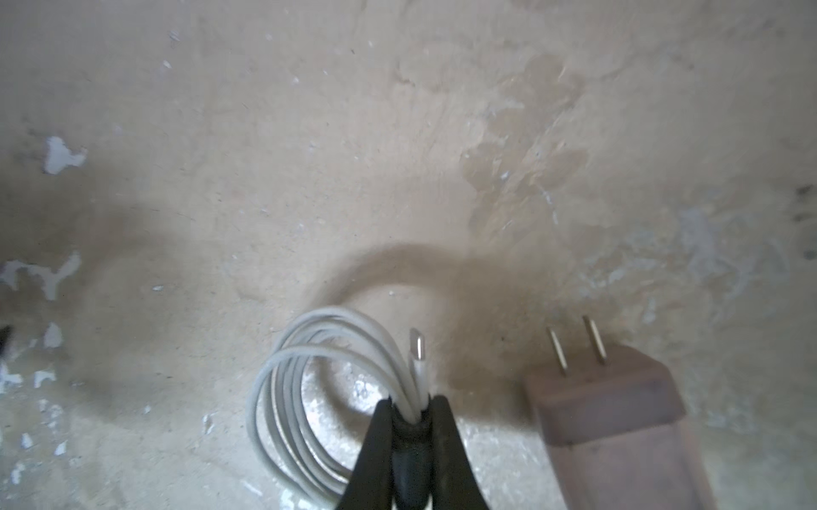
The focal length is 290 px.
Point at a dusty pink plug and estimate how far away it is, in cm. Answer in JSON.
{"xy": [610, 410], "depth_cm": 8.7}
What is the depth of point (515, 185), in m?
0.118
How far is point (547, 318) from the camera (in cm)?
11.5
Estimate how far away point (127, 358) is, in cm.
15.4
